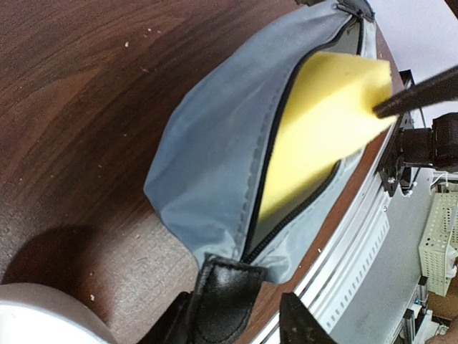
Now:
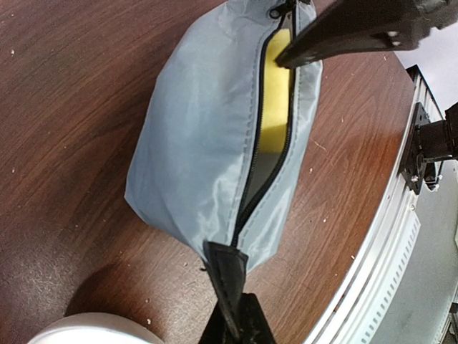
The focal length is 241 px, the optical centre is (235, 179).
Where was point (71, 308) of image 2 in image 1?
[8, 275]
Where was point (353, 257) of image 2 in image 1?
[320, 251]
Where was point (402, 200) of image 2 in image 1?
[375, 200]
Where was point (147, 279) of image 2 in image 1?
[93, 250]
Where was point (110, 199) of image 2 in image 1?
[61, 152]
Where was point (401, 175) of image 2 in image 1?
[378, 174]
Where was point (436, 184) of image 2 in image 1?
[410, 190]
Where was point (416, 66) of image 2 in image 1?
[409, 71]
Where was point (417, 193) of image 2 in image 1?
[391, 195]
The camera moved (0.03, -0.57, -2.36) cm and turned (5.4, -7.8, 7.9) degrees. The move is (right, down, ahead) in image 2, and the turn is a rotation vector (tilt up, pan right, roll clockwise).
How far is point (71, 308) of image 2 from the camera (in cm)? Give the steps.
Match in image 1: (8, 275)
Lens distortion: too large to triangulate
Estimated depth ≈ 13.9 cm
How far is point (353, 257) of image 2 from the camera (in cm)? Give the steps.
Match in image 1: (320, 251)
Lens distortion: too large to triangulate
Estimated depth ≈ 25.5 cm
